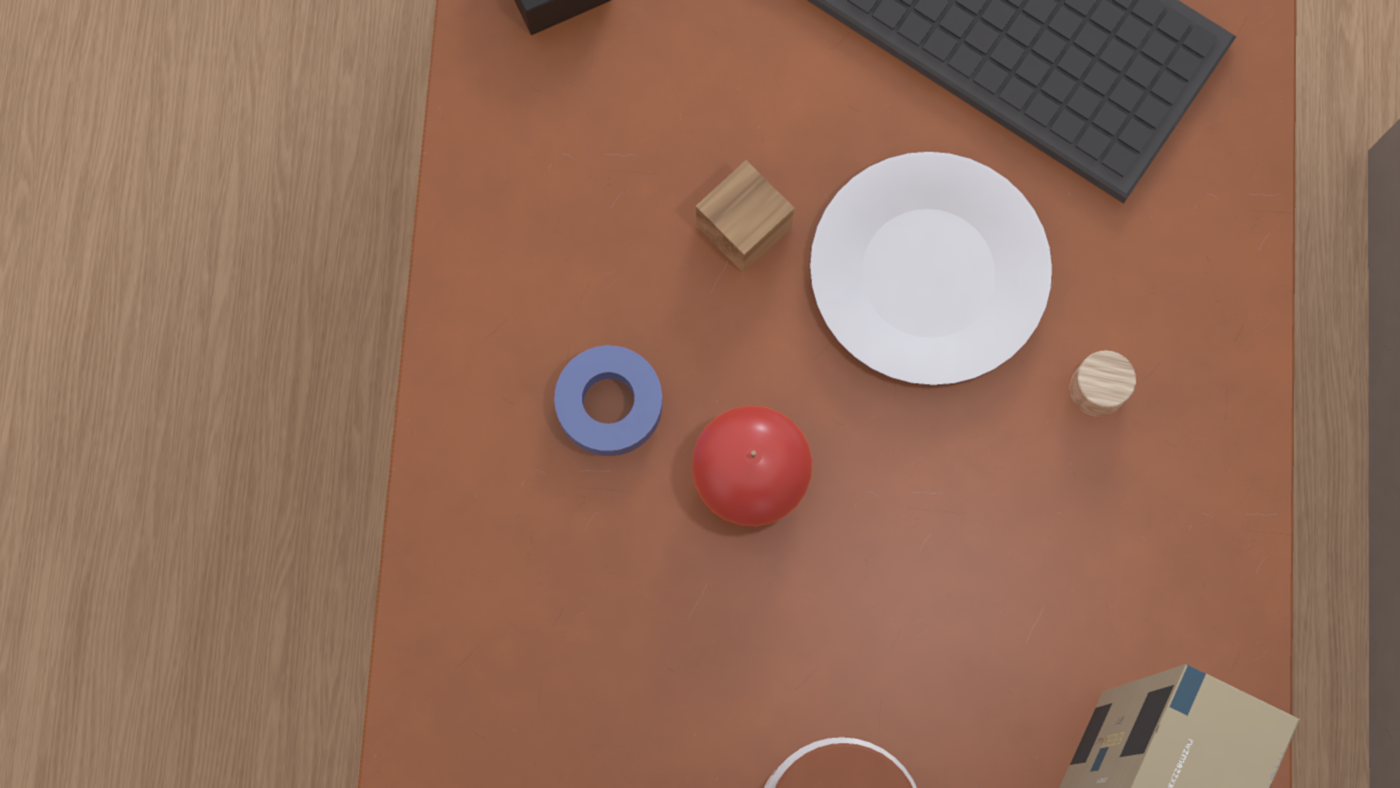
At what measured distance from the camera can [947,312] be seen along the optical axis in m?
1.24

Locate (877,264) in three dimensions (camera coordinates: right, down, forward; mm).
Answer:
(110, -80, 1250)

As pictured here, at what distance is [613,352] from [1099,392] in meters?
0.29

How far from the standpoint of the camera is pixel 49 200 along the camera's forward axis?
1.96 meters

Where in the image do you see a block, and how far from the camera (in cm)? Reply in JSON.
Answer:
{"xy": [744, 216], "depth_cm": 121.7}

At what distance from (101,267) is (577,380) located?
2.909 feet

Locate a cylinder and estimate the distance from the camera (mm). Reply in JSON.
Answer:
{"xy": [1102, 383], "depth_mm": 1207}

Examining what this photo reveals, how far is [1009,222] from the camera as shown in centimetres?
124.6

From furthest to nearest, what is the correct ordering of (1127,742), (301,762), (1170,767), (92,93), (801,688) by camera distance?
(92,93) → (301,762) → (801,688) → (1127,742) → (1170,767)

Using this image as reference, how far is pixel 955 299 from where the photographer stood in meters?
1.25

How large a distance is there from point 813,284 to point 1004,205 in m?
0.13

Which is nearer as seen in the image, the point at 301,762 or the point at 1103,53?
the point at 1103,53

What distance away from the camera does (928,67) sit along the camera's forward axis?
4.154 feet

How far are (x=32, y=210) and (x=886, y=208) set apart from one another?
103.8cm

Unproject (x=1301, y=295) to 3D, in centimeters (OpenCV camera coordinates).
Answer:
(57.6, -9.4, 193.0)

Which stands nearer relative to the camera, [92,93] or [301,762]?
[301,762]

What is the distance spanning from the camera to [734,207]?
1.22 meters

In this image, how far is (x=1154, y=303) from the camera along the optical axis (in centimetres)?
124.8

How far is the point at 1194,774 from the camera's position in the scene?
97.7 centimetres
